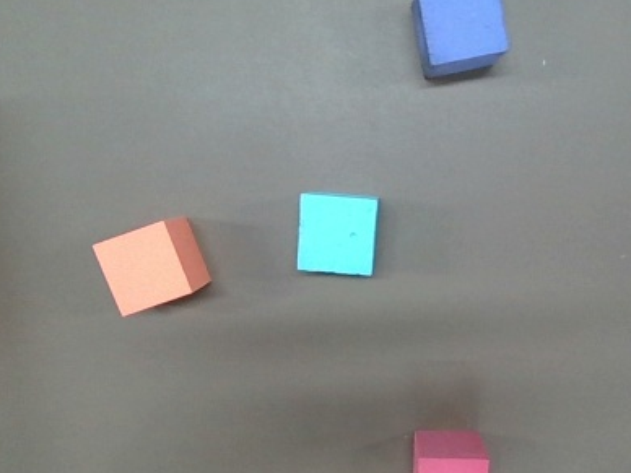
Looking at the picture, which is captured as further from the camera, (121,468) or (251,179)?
(121,468)

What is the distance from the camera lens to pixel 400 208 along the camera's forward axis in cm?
53.9

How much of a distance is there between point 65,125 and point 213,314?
0.654 ft

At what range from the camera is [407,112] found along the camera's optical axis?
53.1cm

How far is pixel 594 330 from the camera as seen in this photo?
53.3cm

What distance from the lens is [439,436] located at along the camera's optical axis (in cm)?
54.2

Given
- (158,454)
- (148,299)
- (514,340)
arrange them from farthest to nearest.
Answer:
(158,454)
(514,340)
(148,299)

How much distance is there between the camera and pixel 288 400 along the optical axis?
0.565 metres

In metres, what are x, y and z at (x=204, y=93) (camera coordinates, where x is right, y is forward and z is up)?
(-0.090, 0.544, 0.117)

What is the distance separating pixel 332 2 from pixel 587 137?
0.785 ft

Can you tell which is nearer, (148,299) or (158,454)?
(148,299)

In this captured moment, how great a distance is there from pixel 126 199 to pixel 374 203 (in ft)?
0.721

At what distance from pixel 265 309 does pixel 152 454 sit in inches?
6.86

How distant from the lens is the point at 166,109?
1.800ft

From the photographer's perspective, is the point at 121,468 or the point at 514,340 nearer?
the point at 514,340

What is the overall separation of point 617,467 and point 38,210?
566mm

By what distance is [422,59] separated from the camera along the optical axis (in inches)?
20.39

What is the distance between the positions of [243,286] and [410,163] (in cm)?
18.0

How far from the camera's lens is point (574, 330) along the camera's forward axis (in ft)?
1.754

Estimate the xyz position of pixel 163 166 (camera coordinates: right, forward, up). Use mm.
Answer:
(-126, 554, 58)

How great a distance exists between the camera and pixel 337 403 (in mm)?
561

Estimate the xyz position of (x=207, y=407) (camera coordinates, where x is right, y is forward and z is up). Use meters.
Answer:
(-0.097, 0.572, -0.155)

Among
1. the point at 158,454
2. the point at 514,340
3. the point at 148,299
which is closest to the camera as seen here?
the point at 148,299
